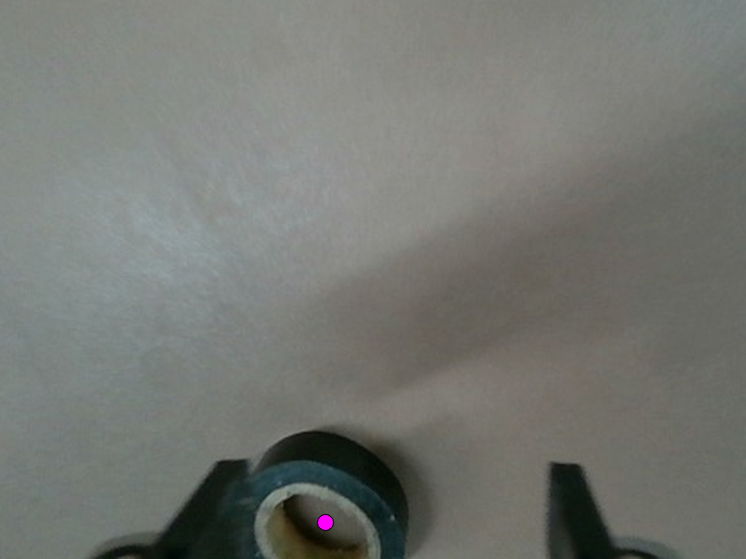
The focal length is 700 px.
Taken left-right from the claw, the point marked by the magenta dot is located 28 millimetres left.
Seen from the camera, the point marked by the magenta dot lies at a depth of 226 millimetres.
